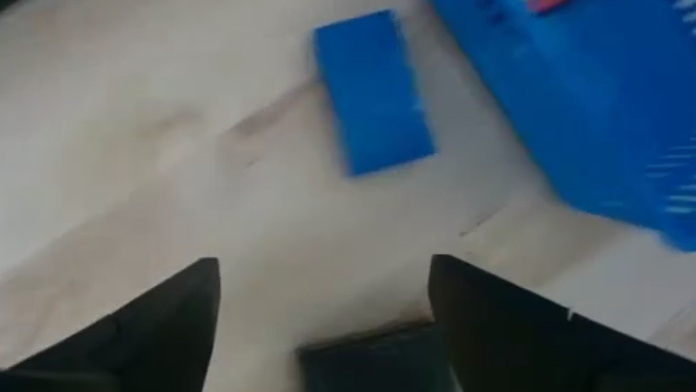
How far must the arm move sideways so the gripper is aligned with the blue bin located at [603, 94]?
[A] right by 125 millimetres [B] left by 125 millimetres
A
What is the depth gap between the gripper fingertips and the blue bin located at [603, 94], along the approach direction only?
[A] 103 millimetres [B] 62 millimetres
A
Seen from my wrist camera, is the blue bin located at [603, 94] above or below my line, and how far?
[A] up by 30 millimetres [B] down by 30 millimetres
A
